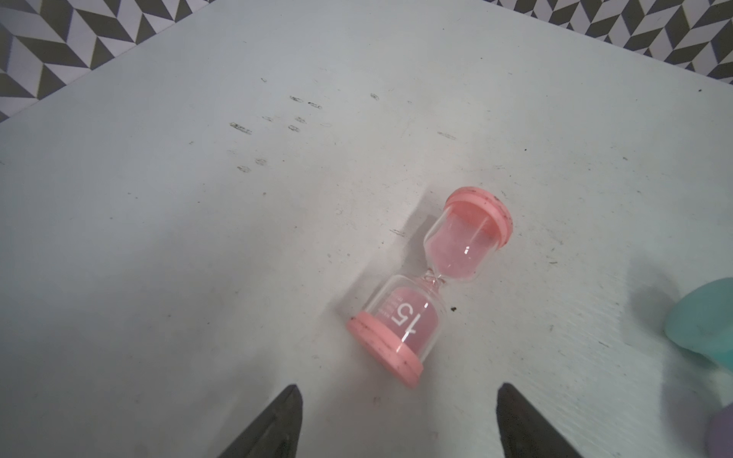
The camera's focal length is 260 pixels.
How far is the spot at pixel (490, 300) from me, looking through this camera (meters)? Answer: 0.158
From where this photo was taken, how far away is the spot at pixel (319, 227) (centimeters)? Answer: 17.6
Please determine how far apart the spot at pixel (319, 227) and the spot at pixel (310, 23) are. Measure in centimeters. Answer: 25.5
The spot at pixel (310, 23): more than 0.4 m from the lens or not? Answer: no
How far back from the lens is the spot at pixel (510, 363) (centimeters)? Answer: 14.4
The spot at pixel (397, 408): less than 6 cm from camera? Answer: no
